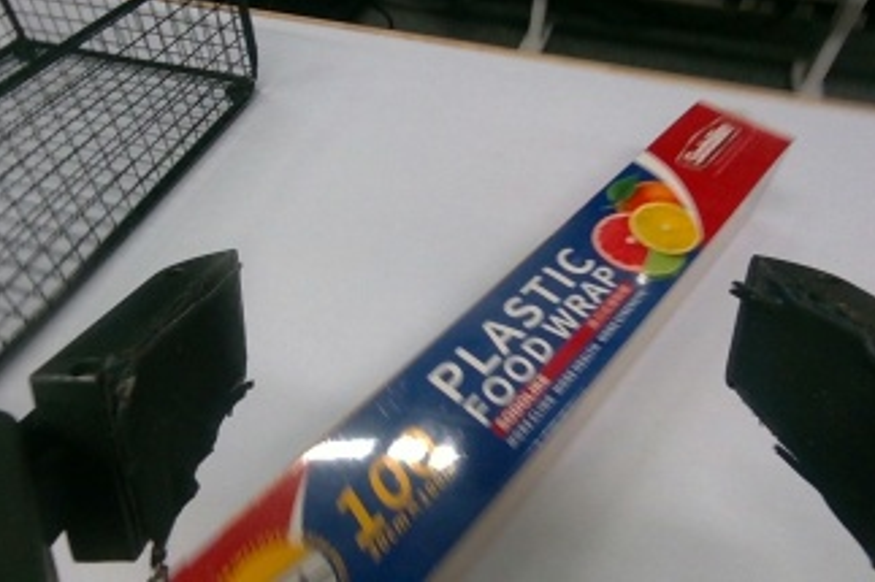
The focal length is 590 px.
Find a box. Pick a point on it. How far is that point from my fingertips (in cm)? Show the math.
Where the fingertips would meet: pixel (473, 291), depth ~ 11.2 cm
Box: pixel (383, 494), depth ~ 17.0 cm
Ahead = object depth - fingertip depth = 17.0 - 11.2 = 5.8 cm
Right of the fingertips ~ -2.1 cm
Down from the fingertips ~ 6.2 cm
Total distance = sqrt(ahead**2 + right**2 + down**2) = sqrt(5.8**2 + (-2.1)**2 + 6.2**2) = 8.7 cm
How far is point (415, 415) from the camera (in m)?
0.187
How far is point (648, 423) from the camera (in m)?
0.245
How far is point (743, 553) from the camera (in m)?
0.211
